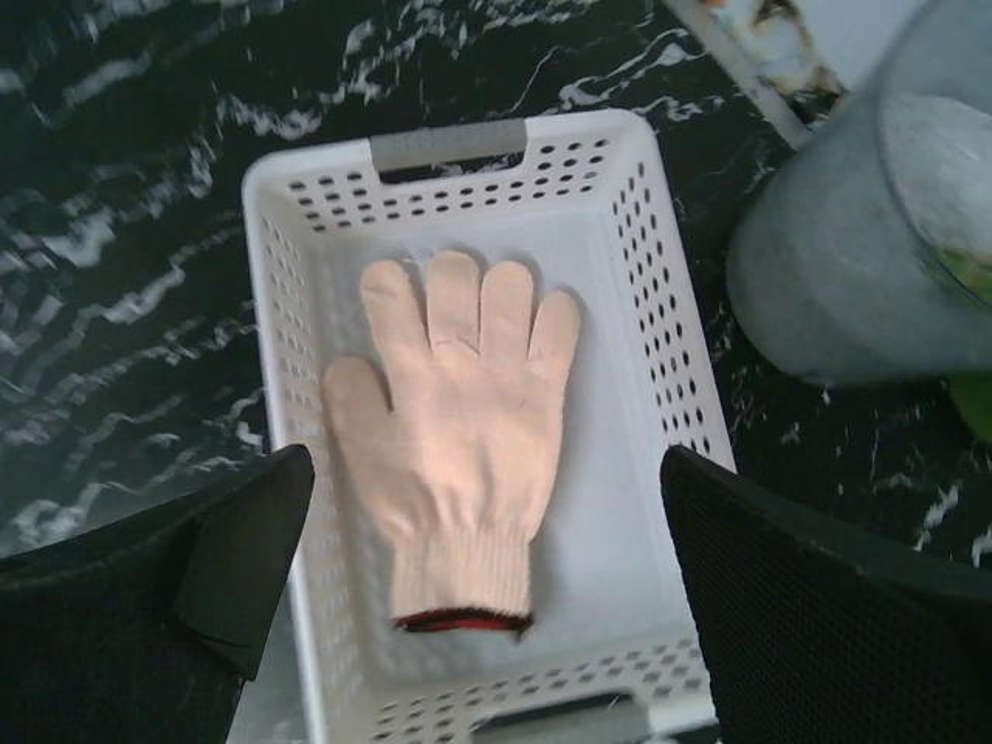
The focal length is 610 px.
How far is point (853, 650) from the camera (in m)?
0.071
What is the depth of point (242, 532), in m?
0.109
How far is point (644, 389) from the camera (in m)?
0.362
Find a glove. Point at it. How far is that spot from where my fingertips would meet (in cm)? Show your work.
Where the fingertips would meet: pixel (486, 458), depth: about 14.9 cm
Glove: pixel (453, 465), depth: about 34.0 cm
Forward = object depth - fingertip depth = 34.0 - 14.9 = 19.1 cm
Right of the fingertips: about -2.2 cm
Down from the fingertips: about 2.9 cm
Straight-line distance = sqrt(forward^2 + right^2 + down^2) = sqrt(19.1^2 + (-2.2)^2 + 2.9^2) = 19.4 cm
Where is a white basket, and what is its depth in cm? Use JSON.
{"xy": [583, 210], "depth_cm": 38.6}
